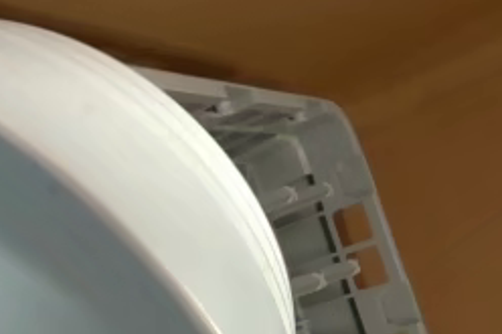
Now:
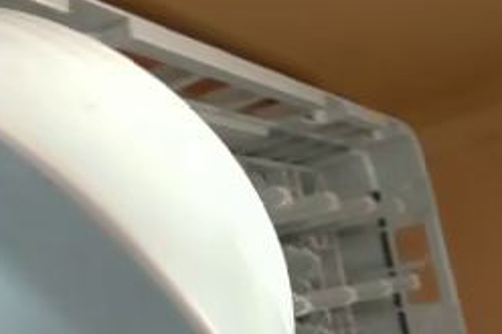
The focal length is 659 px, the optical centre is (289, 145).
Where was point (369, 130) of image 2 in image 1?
[289, 113]
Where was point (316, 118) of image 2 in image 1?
[222, 110]
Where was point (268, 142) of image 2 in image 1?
hidden
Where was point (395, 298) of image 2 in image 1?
[342, 285]
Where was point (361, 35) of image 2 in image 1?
[265, 13]
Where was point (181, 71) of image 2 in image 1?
hidden
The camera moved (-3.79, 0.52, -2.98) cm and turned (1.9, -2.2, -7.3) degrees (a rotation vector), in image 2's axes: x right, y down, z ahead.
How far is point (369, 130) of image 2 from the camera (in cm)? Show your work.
Same point in image 1: (289, 113)
Lens distortion: small
Without the rotation = (289, 113) rotated by (-1.9, 2.2, 7.3) degrees = (317, 137)
Parallax in x = 317 - 369 = -52 px
Pixels from centre = 317 - 289 = 28 px
Depth = (focal length * move right - pixels from centre * move ahead) / parallax = (659 * (-3.79) - 28 * (-2.98)) / (-52) = (-2497.61 - (-83.44)) / (-52) = -2414.17 / (-52) = 46.4 cm
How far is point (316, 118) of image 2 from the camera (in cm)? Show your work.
Same point in image 1: (222, 110)
Lens distortion: small
Without the rotation = (222, 110) rotated by (-1.9, 2.2, 7.3) degrees = (251, 125)
Parallax in x = 251 - 316 = -65 px
Pixels from centre = 251 - 289 = -38 px
Depth = (focal length * move right - pixels from centre * move ahead) / parallax = (659 * (-3.79) - (-38) * (-2.98)) / (-65) = (-2497.61 - 113.24) / (-65) = -2610.85 / (-65) = 40.2 cm
